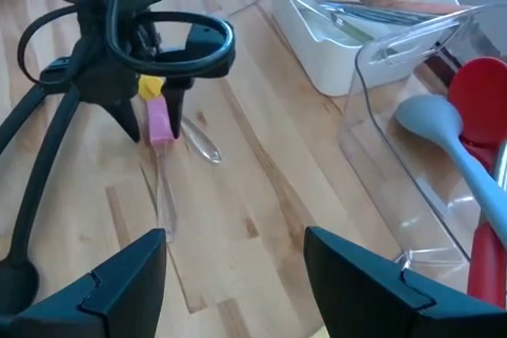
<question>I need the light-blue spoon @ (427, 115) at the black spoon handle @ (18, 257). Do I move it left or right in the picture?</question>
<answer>left</answer>
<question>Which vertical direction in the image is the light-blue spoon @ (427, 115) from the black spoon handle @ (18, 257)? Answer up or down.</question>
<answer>up</answer>
